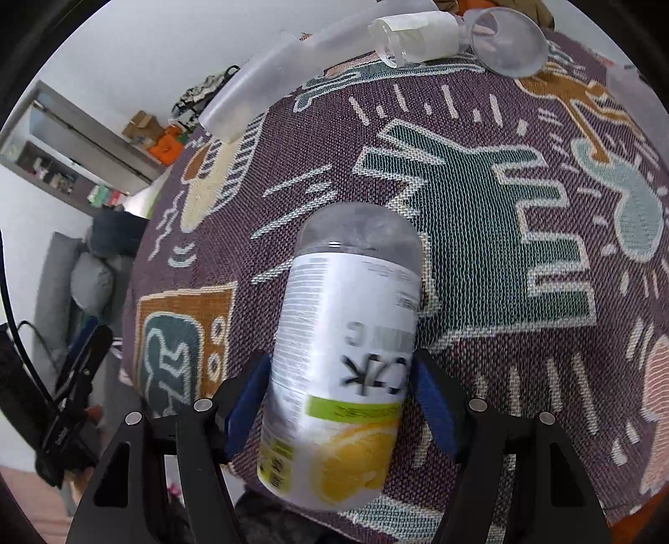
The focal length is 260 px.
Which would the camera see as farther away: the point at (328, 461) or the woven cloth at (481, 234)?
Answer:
the woven cloth at (481, 234)
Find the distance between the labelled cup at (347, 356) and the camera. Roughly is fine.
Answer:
3 inches
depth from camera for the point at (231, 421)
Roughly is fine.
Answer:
3 inches
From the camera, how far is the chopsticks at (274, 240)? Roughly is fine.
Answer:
can't see any chopsticks
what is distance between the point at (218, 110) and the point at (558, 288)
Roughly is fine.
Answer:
14 inches
